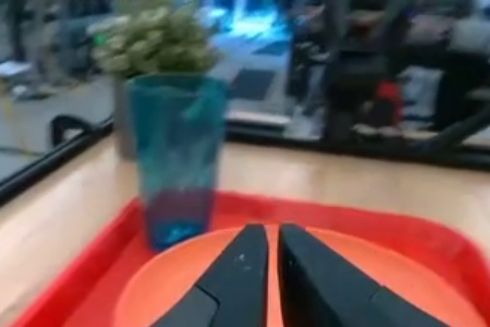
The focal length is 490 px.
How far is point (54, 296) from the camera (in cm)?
36.9
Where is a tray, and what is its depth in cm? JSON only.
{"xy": [69, 315], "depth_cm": 37.6}
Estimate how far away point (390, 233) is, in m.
0.519
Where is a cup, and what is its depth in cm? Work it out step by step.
Pixel: (177, 102)
Opposite edges: (137, 165), (220, 154)
Size in the image = √((220 - 137)² + (165 - 154)²) = 84 px
Actual size ≈ 7.5 cm
Depth = focal length · actual size / size in the image = 490 · 7.5 / 84 = 43.8 cm
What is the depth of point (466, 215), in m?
0.576
